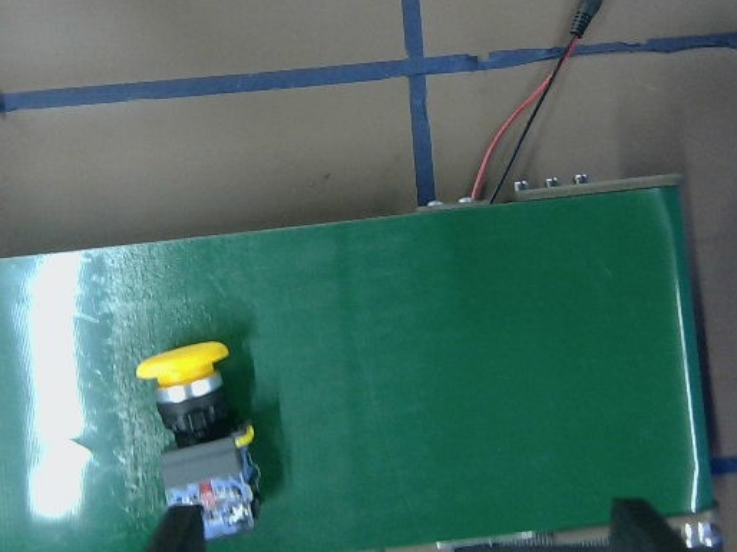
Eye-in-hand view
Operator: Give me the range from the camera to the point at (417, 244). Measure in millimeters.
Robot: Close to 306mm.
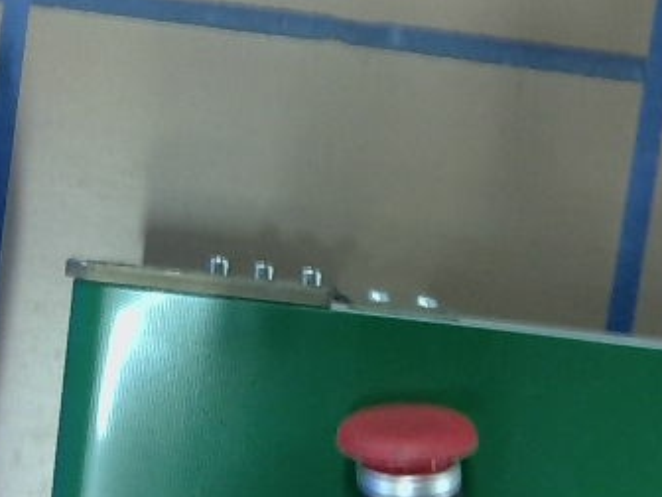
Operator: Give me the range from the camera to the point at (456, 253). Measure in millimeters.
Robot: Close to 380mm.
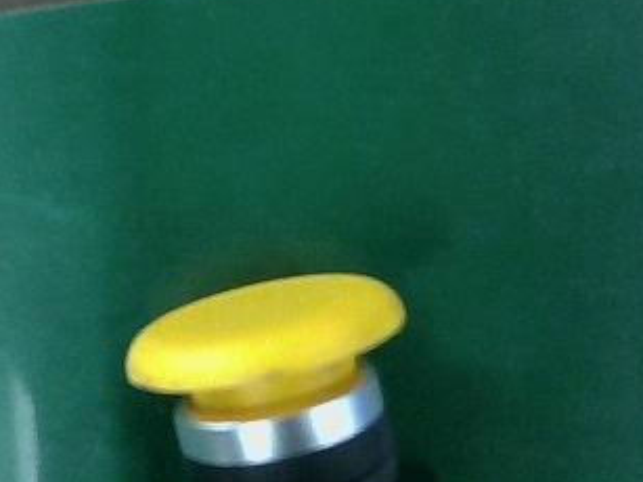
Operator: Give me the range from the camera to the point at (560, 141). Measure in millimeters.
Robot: Close to 159mm.
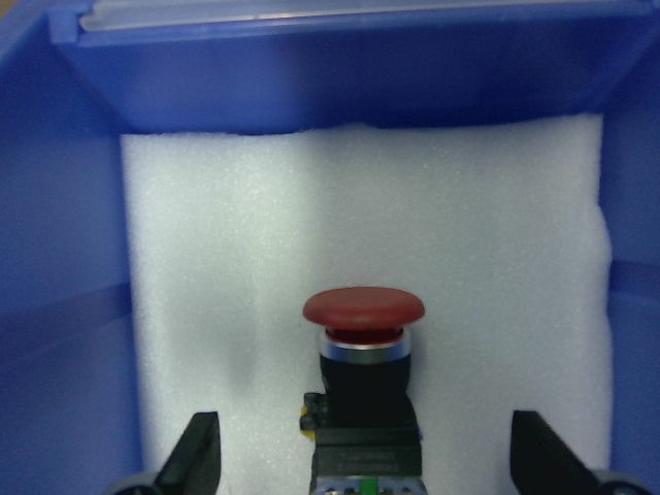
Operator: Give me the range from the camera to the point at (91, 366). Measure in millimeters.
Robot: Close to 150mm.
